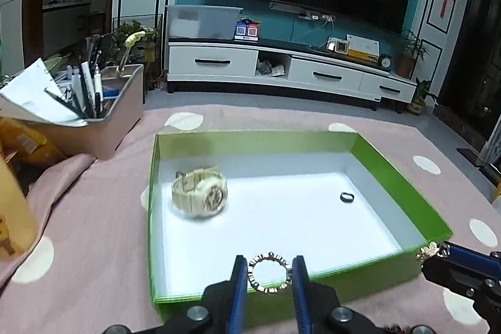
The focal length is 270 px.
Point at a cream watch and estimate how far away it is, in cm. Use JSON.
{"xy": [198, 192], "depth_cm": 26.9}
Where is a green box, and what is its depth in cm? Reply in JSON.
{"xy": [373, 275], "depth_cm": 20.7}
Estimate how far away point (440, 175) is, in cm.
48.0
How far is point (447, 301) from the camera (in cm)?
24.6
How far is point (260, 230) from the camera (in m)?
0.293
